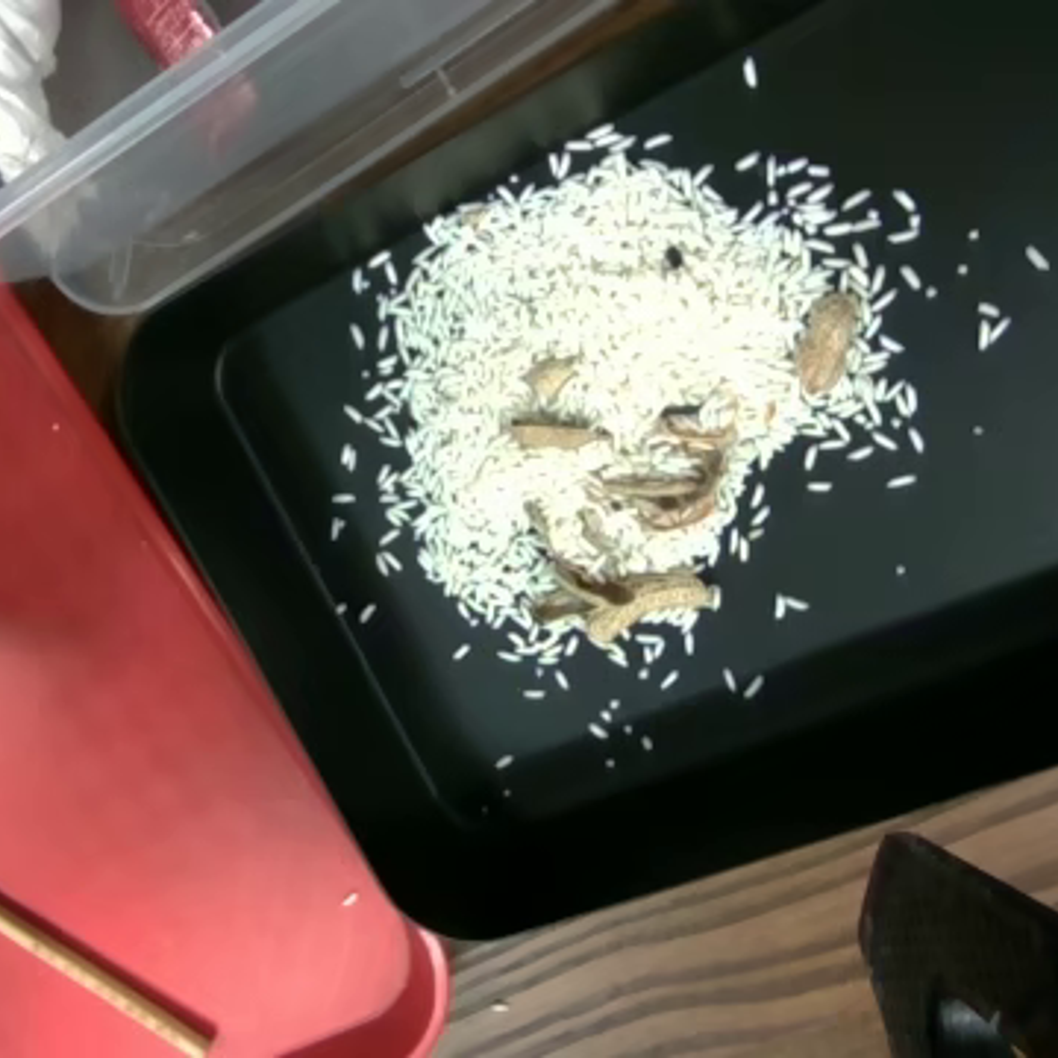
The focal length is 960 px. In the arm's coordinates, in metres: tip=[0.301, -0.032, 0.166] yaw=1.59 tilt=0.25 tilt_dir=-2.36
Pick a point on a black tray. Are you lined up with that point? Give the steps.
Black tray: at (965, 671)
Going straight down, the gripper lands at: (518, 505)
Offset right in the picture: about 0.118 m
Offset up in the picture: about -0.039 m
Picture right, in the arm's axes = (cos(yaw), sin(yaw)) = (cos(1.59), sin(1.59)) = (-0.019, 1.000)
Picture up, in the arm's axes = (-sin(yaw), cos(yaw)) = (-1.000, -0.019)
Move = offset right * picture right + offset up * picture up = 0.118 * (-0.019, 1.000) + (-0.039) * (-1.000, -0.019) = (0.037, 0.119) m
Target = tip + move = (0.301, -0.032) + (0.037, 0.119) = (0.338, 0.087) m
Distance to move = sqrt(0.037^2 + 0.119^2) = 0.125 m
Lined up (within 0.02 m)? 0.125 >= 0.02, so no
